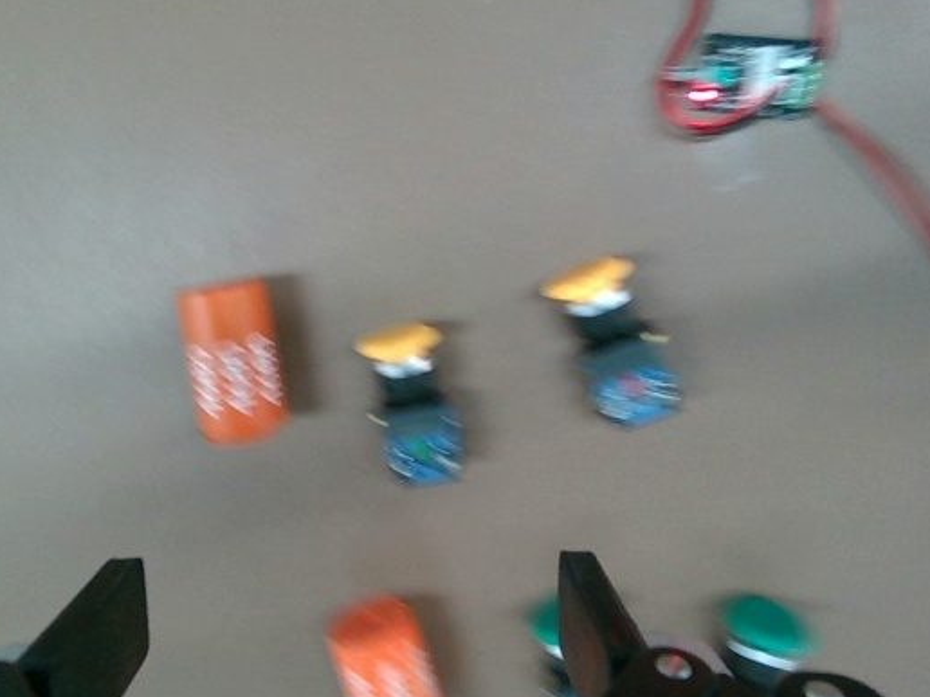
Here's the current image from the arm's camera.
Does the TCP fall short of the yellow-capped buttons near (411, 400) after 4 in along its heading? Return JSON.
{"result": true}
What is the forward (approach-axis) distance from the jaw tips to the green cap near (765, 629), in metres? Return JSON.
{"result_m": 0.172}
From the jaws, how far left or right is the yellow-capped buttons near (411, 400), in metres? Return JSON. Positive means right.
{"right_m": 0.016}
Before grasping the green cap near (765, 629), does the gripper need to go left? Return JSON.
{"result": false}
